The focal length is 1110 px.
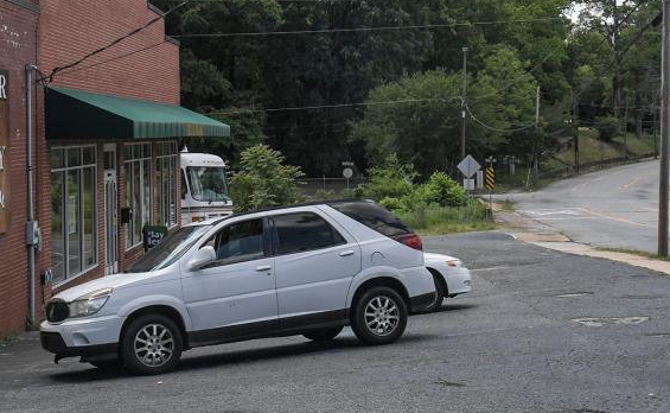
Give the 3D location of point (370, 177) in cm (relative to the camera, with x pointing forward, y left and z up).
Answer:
(7540, -240, 198)

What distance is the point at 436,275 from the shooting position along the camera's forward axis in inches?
688

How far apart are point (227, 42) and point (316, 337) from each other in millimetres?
55050

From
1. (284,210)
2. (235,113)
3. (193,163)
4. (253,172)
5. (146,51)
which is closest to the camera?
(284,210)

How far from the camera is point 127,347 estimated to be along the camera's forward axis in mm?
11956

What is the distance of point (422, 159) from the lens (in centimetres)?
7614

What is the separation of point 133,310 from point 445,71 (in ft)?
228

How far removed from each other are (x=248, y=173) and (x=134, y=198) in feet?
53.9

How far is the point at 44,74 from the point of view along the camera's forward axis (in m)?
19.1

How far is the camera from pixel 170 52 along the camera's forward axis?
3069cm

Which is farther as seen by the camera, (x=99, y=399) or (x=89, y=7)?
(x=89, y=7)

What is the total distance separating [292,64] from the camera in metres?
72.7

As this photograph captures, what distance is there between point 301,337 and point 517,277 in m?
8.69

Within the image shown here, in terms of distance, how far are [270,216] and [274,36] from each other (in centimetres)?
5843

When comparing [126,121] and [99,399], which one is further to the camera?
[126,121]

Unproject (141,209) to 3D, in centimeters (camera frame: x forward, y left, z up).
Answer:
(2752, 482, -7)

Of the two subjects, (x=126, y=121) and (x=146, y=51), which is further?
(x=146, y=51)

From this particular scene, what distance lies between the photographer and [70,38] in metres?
20.7

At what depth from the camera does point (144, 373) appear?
1206 cm

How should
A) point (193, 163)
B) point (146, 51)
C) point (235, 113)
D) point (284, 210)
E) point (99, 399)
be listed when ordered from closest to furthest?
point (99, 399) → point (284, 210) → point (146, 51) → point (193, 163) → point (235, 113)

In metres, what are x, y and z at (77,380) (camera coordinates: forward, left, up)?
(12.15, 2.83, -1.91)

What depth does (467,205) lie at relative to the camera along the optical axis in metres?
51.3

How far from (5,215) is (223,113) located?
48.3 meters
